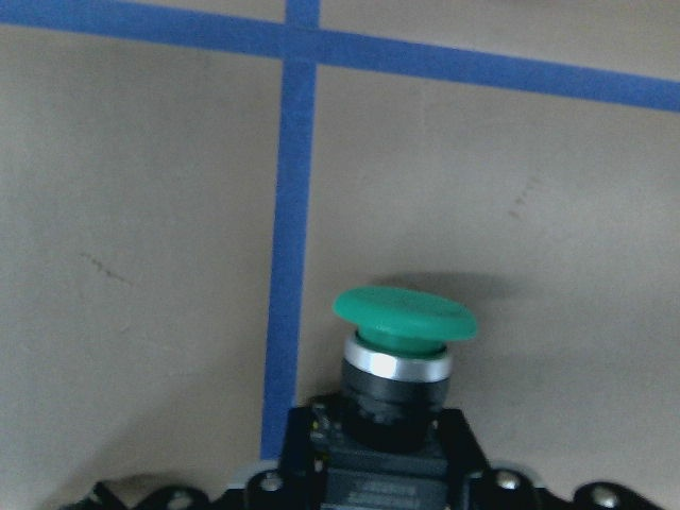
depth from camera for the point at x=610, y=338
Measure in m. Answer: Around 0.171 meters
Tell me the distance from the viewpoint to the point at x=593, y=383. Measure in m. Answer: Around 0.172 meters
Distance of the point at x=398, y=427 from the lens? Measure in m. Answer: Around 0.132 meters
Need depth of the point at x=183, y=317 from the camera. Measure in m. Answer: Around 0.148 meters
The point at x=512, y=266 is how far from the camera? Measure in m. Answer: Around 0.163 meters
Taking depth into account, what's the distance between the point at x=512, y=266 and the point at x=610, y=338? Measure in m. Answer: Around 0.046 meters
Report the depth value at the point at x=354, y=94. Measure in m. Answer: Around 0.148 meters
